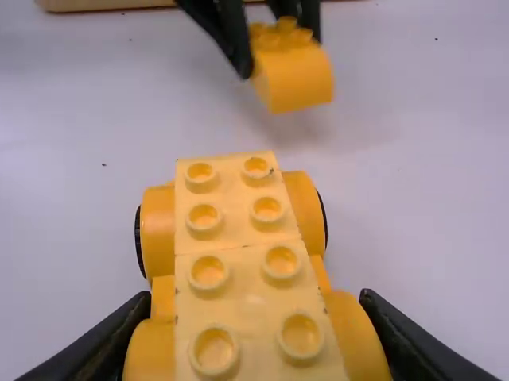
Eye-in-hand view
### Assuming the curved yellow block at (361,348) and the black wheel at (137,218) were identical in real size, which would cover fewer pixels, the curved yellow block at (361,348) or the black wheel at (137,218)?
the black wheel

### Starting at the curved yellow block at (361,348) and applying the offset to the black wheel at (137,218) twice, on which side of the black wheel at (137,218) do you land, right or left?
left

### A crop window is centered on the curved yellow block at (361,348). To re-center it on the black wheel at (137,218), which way should it slide, right or left?
left

### Turn the image upside down: which of the curved yellow block at (361,348) or the black wheel at (137,218) would now appear higher?
the curved yellow block

